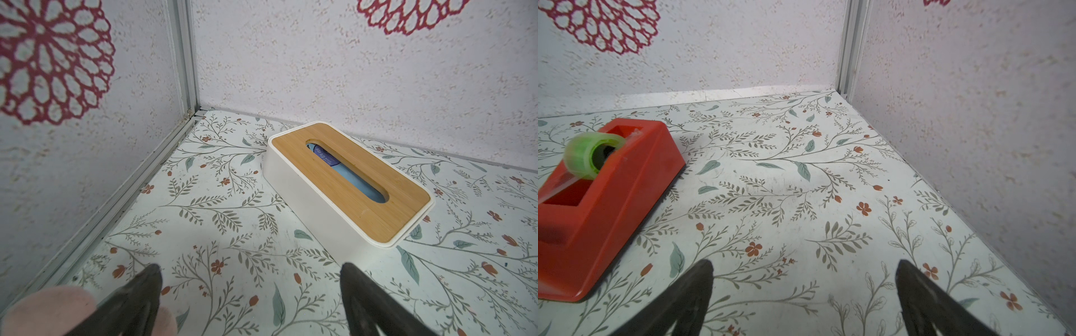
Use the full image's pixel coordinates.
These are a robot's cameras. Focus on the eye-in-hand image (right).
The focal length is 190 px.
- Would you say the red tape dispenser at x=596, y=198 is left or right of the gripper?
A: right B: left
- B
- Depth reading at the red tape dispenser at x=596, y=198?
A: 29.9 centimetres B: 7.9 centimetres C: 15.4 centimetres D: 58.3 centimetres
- C
